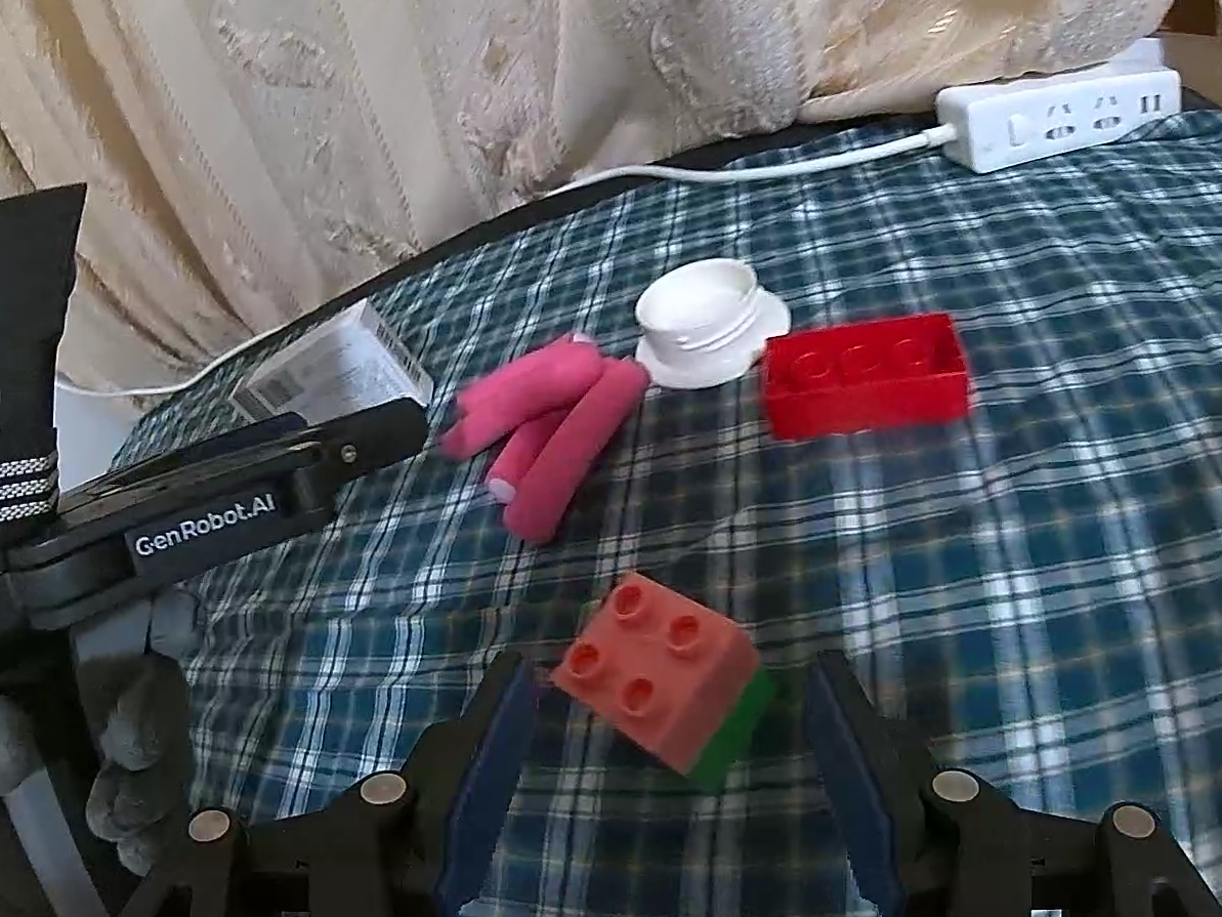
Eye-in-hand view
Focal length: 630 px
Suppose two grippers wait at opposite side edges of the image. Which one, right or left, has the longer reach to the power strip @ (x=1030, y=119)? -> left
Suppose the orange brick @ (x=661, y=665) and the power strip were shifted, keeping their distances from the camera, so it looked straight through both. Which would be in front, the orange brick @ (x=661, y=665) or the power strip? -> the orange brick
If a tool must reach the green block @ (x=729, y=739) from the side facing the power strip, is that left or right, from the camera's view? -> right
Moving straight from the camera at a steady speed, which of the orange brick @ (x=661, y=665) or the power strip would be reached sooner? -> the orange brick
